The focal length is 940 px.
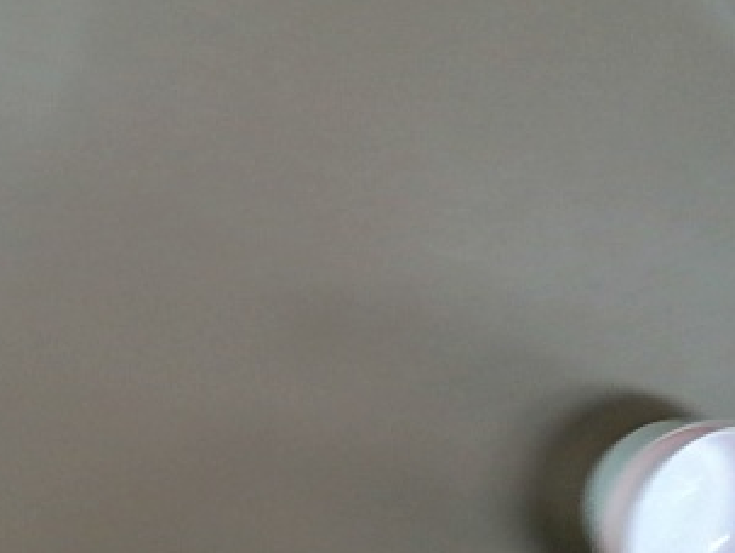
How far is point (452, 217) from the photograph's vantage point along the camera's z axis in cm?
54.0

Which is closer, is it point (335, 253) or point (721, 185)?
point (335, 253)

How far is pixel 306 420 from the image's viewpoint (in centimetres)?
53.7

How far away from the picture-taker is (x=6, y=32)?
48.5cm

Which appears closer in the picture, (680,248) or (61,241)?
(61,241)

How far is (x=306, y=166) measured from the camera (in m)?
0.52

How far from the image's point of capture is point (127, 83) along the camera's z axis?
50.0 centimetres

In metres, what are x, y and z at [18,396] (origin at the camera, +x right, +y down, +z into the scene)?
(-0.196, 0.068, 0.506)

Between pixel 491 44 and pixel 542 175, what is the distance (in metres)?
0.08

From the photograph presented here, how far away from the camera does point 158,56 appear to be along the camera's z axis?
501 mm

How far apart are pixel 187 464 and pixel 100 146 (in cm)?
18.6

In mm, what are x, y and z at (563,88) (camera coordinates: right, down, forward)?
(107, -104, 543)

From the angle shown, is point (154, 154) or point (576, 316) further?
point (576, 316)

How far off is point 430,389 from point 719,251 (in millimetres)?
182

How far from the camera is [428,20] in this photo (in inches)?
20.68

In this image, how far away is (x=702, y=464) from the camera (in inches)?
22.17

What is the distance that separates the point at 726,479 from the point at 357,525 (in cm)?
21.0

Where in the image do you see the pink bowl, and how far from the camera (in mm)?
[709, 532], 568 mm
